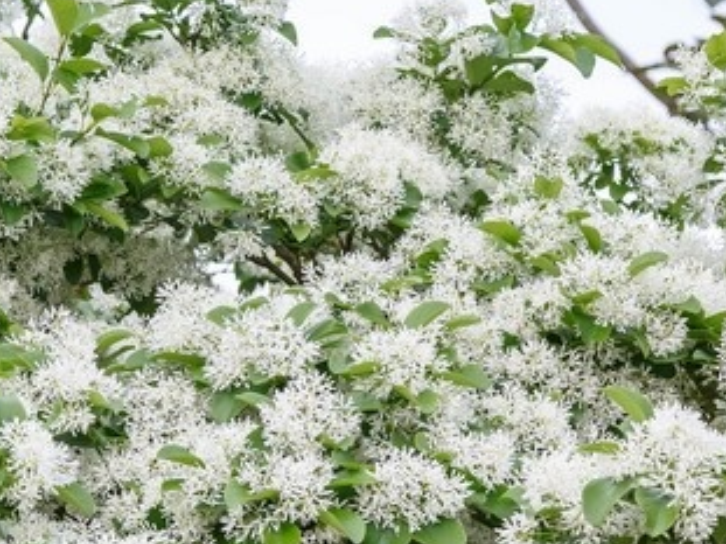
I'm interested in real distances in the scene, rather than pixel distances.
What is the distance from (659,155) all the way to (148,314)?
4.51 ft

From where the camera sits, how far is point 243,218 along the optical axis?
15.2 ft

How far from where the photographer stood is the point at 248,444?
3.59 m

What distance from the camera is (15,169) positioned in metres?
4.26

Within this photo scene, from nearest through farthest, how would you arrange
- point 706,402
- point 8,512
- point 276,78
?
point 8,512, point 706,402, point 276,78

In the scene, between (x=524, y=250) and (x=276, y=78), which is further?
(x=276, y=78)

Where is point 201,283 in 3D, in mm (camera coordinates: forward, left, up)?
(4962, 417, -29)

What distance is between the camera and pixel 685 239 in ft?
15.5

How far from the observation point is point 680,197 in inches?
198

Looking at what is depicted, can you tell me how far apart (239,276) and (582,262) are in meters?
1.13

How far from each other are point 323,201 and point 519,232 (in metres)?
0.55

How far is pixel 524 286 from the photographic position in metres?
4.25

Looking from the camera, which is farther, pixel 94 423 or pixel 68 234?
pixel 68 234

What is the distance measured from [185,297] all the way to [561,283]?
0.80 meters

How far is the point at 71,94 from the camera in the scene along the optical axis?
4.49m

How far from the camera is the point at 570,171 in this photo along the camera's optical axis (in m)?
4.95

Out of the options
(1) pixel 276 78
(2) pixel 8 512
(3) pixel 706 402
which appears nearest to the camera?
(2) pixel 8 512

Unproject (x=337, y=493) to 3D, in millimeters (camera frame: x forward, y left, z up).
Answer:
(3506, 46, -407)

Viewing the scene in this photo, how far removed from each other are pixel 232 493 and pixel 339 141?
60.7 inches

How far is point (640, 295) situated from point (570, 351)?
0.20 m

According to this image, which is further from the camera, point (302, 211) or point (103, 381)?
point (302, 211)

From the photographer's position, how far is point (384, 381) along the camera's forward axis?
369cm

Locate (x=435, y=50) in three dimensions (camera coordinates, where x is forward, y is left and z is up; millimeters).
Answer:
(5065, -184, 574)
